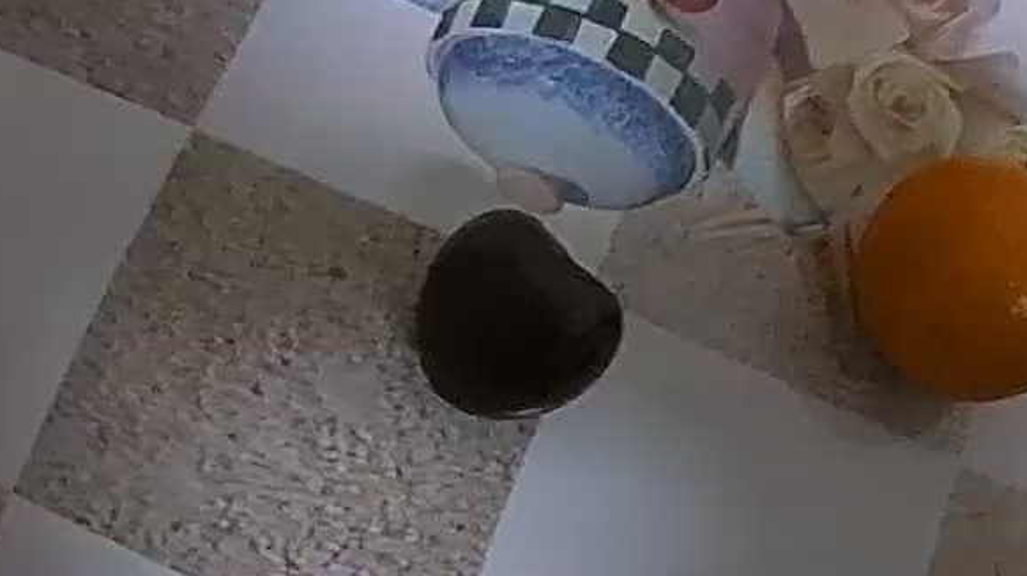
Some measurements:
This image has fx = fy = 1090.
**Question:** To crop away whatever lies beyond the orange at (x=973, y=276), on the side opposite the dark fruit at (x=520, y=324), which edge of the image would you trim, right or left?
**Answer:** right

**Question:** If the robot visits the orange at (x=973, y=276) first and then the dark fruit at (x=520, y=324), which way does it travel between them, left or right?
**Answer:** left

